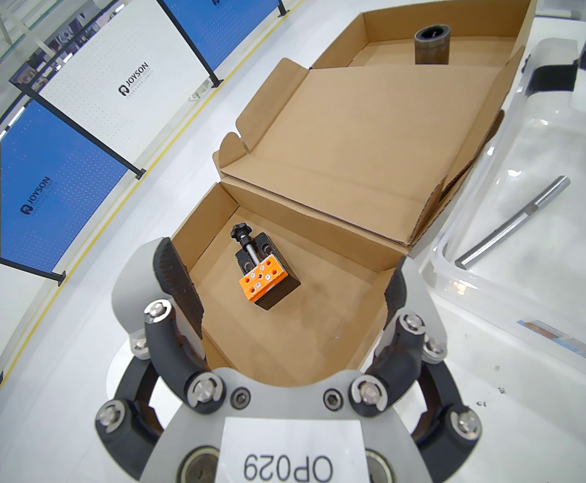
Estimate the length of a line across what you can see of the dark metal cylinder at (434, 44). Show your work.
Actual span ≈ 5.1 cm
Opposite edges: (414, 44), (449, 44)
Span in the image = 449 - 414 = 35 px
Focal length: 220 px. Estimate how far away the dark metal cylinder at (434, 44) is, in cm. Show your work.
Depth = focal length * actual span / span in the image = 220 * 5.1 / 35 = 32.1 cm
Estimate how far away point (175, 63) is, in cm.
212.1
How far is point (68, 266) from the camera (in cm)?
211.5
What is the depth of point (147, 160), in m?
2.33
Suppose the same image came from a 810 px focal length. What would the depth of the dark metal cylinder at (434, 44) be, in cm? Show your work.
Depth = focal length * actual span / span in the image = 810 * 5.1 / 35 = 118.0 cm
